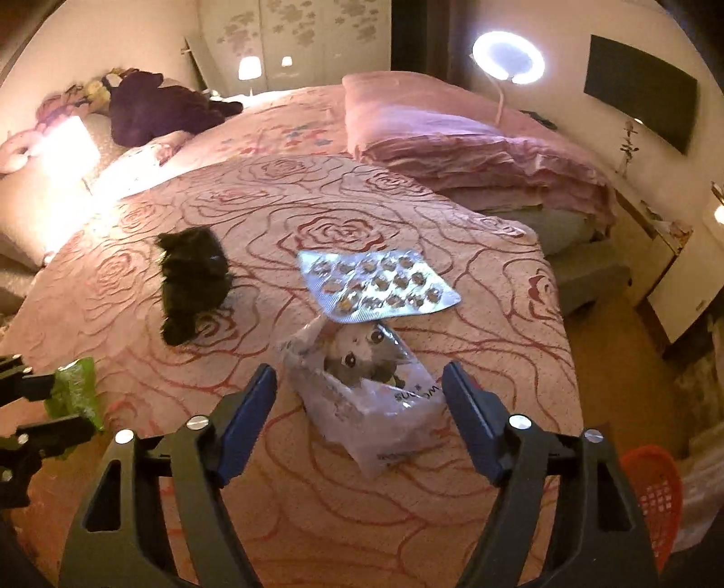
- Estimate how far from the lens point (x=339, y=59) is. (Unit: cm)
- 235.8 centimeters
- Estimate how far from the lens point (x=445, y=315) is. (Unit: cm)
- 16.8 centimeters
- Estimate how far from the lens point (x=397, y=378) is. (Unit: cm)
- 11.1 centimeters
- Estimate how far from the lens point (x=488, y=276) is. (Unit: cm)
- 18.9 centimeters
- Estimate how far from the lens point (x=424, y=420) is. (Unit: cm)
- 10.2 centimeters
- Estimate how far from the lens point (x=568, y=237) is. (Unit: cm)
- 62.6 centimeters
